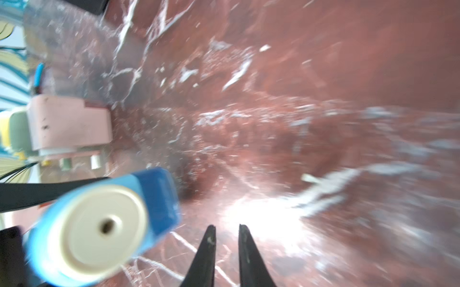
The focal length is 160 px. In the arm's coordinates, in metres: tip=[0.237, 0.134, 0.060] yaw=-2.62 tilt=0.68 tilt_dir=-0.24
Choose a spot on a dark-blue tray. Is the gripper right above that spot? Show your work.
Dark-blue tray: at (159, 196)
Spot straight below the gripper: (257, 203)
Offset right in the image ≈ -0.075 m
Offset up in the image ≈ 0.004 m
Image right, in the arm's axes = (cos(yaw), sin(yaw)) = (cos(-2.62), sin(-2.62)) = (-0.867, -0.498)
Image up, in the arm's axes = (-sin(yaw), cos(yaw)) = (0.498, -0.867)
Move = offset right × image right + offset up × image up = -0.075 × (-0.867, -0.498) + 0.004 × (0.498, -0.867) = (0.067, 0.034) m
Target = tip + move = (0.237, 0.134) + (0.067, 0.034) = (0.304, 0.168) m
Length of the move = √(0.067² + 0.034²) = 0.075 m
Lined up (within 0.02 m)? 0.075 ≥ 0.02, so no
